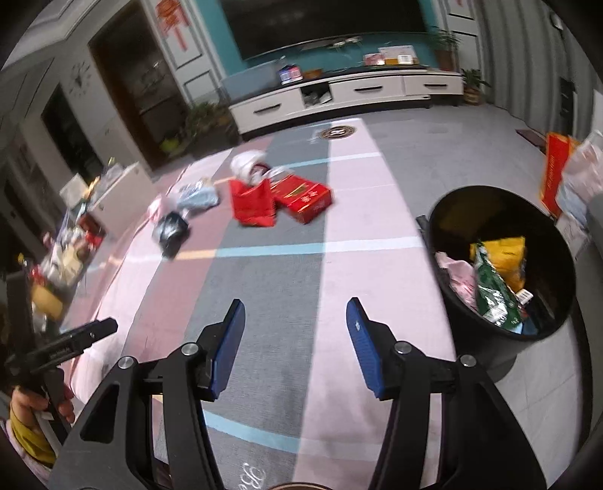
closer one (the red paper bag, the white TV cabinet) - the red paper bag
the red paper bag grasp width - 65 millimeters
